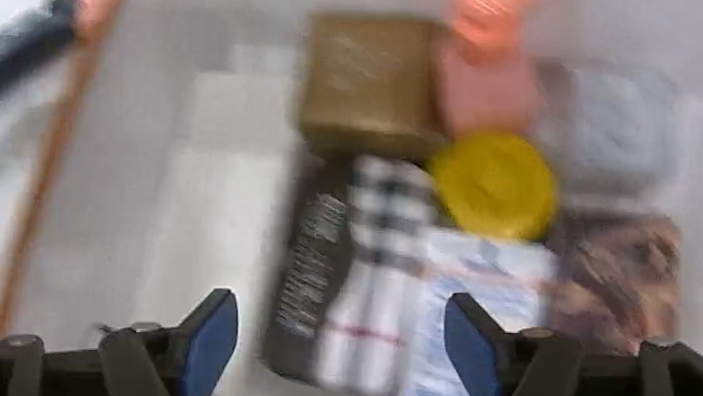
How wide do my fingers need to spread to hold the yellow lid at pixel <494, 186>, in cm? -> 6 cm.
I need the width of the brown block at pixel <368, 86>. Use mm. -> 63 mm.
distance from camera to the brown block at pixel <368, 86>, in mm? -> 253 mm.
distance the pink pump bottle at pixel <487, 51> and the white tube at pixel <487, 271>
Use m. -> 0.09 m.
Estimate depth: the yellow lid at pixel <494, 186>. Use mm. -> 250 mm.
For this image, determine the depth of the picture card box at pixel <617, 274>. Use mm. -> 222 mm.
